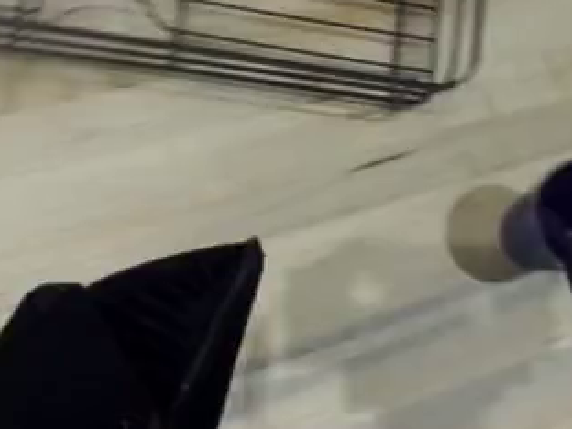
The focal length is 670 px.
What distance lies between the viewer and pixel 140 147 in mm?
513

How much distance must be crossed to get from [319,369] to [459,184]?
175 millimetres

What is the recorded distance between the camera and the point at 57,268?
19.62 inches

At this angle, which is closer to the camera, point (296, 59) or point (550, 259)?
point (550, 259)

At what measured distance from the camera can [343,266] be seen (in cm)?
50.1

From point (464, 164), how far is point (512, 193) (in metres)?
0.045

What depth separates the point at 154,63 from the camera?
0.524m

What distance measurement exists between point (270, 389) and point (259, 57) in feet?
0.798

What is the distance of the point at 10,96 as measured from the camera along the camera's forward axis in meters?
0.519

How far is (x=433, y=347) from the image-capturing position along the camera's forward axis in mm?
492

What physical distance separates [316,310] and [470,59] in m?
0.237

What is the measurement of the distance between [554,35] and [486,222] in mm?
176

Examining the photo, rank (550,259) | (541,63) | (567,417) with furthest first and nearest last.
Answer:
(541,63)
(567,417)
(550,259)

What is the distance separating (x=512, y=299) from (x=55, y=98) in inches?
14.56

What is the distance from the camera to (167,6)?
0.531m

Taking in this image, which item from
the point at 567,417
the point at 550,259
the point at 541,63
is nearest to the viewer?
the point at 550,259

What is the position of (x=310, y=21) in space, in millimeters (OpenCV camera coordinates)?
(20, -154, 532)

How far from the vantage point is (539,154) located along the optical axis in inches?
20.36

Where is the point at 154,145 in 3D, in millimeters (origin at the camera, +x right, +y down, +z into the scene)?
(-94, -51, 514)

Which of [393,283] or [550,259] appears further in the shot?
[393,283]

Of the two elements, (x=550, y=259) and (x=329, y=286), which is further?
(x=329, y=286)

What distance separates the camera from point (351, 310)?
495 mm

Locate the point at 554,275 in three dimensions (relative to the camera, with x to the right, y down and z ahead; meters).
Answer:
(0.209, 0.049, 0.501)
